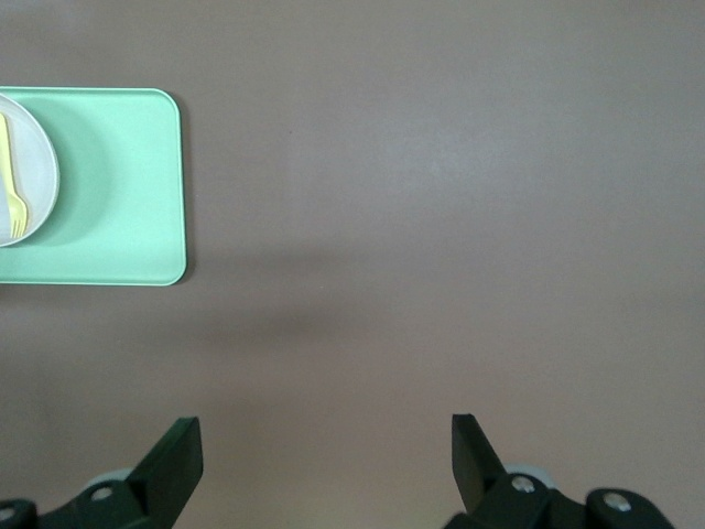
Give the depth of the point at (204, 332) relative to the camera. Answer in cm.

about 62.0 cm

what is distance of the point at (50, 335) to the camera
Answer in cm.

about 62.7 cm

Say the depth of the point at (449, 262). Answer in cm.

about 59.5 cm

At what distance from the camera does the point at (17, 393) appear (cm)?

about 64.3 cm

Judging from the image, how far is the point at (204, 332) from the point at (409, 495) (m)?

about 0.399 m

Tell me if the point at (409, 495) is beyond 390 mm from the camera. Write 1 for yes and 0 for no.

1

